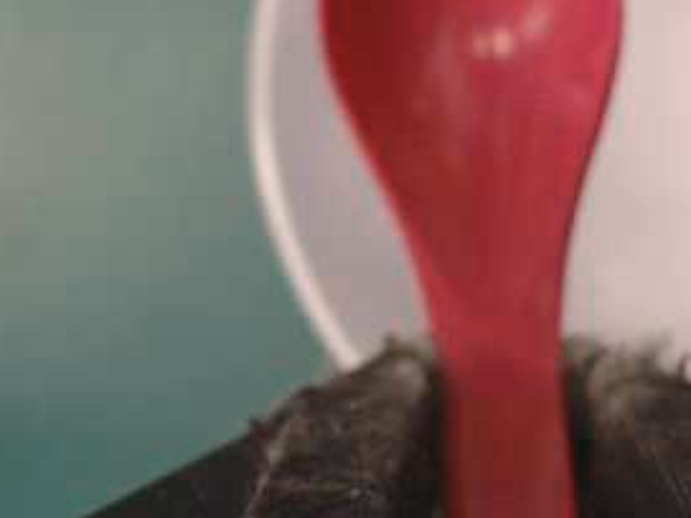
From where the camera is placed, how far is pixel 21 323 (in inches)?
14.26

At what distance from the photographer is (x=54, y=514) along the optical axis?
1.172ft

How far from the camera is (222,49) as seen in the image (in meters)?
0.349

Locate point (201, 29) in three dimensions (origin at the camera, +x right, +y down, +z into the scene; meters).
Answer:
(-0.030, -0.048, 0.351)

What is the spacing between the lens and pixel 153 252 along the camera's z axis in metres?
0.352

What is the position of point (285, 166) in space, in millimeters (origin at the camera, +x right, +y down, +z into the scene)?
(-10, -15, 266)

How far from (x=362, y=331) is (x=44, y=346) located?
118 millimetres

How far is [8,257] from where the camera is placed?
36.4cm

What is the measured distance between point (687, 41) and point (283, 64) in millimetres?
79

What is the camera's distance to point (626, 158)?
0.986 feet

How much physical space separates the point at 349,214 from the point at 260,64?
0.028 m

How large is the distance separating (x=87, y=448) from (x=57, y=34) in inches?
3.54

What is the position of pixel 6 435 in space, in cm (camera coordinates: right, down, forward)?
(-7.4, 3.8, 36.2)

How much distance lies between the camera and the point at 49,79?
1.192ft

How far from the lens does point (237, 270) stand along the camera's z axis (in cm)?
34.4

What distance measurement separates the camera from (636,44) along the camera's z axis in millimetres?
300

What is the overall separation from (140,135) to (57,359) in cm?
5.1
